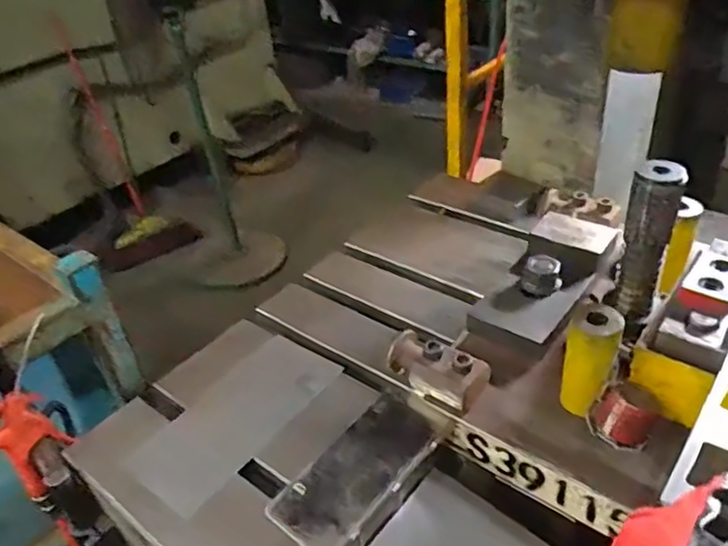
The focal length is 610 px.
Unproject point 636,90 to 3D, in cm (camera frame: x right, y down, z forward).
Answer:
(48.4, -32.5, 109.4)

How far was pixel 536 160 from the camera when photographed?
1046 mm

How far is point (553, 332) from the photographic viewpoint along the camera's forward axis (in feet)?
1.92

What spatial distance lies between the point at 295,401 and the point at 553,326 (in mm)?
328

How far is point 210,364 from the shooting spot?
0.81m

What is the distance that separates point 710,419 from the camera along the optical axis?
16.31 inches

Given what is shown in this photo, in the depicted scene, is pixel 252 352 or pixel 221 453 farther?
pixel 252 352

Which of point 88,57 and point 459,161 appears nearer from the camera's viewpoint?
point 459,161

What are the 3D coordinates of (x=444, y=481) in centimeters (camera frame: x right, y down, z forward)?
(6.9, 17.9, 52.7)

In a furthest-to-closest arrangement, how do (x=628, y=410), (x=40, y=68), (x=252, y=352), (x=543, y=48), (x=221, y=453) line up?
1. (x=40, y=68)
2. (x=543, y=48)
3. (x=252, y=352)
4. (x=221, y=453)
5. (x=628, y=410)

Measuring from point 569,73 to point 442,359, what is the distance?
588 mm

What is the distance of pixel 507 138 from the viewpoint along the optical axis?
42.40 inches

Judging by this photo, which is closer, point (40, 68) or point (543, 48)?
point (543, 48)

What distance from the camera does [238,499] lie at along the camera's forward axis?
681 mm

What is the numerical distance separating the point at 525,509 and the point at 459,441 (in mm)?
135

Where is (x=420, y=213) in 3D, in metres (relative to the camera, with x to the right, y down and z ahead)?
(0.108, -0.114, 1.180)

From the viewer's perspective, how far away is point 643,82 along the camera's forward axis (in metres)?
1.09

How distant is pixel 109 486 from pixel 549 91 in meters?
0.83

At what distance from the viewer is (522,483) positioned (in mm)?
527

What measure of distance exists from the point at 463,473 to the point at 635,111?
79.8cm

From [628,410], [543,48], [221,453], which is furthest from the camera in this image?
[543,48]

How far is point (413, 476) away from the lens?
531 mm
